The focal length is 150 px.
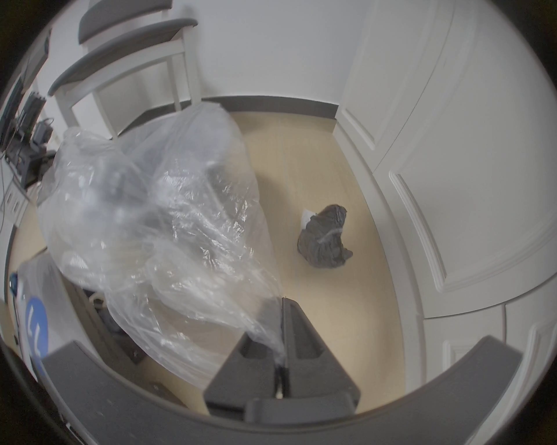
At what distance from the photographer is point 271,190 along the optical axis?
0.435 m

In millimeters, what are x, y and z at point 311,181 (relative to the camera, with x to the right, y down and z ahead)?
(107, -132, 471)

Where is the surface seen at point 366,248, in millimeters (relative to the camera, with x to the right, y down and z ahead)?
(238, 71, 369)

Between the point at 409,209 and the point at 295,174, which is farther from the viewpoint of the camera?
the point at 295,174

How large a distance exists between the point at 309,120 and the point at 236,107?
16.26 inches

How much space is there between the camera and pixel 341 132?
1.879ft

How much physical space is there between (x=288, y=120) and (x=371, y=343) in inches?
37.18

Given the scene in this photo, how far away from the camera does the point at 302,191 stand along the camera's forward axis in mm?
442

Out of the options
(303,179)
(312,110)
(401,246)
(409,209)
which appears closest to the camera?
(409,209)

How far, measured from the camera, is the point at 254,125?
63.4 cm

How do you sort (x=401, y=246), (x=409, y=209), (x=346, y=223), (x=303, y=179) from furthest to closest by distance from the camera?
(x=303, y=179) → (x=346, y=223) → (x=401, y=246) → (x=409, y=209)

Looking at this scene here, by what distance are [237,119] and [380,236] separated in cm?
80.5

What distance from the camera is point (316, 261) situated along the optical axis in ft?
0.662

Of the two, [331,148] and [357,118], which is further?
[331,148]

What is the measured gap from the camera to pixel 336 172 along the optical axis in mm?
510

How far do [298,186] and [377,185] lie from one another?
240 mm

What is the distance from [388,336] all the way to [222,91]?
1165mm

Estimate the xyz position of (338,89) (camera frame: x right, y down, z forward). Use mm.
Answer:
(323, -723, 611)

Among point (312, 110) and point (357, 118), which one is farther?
point (312, 110)

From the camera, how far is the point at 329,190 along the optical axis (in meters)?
0.459

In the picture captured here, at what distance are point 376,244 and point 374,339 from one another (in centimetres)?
24.9

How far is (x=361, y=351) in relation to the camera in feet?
0.786

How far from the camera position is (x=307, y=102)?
68.6 cm
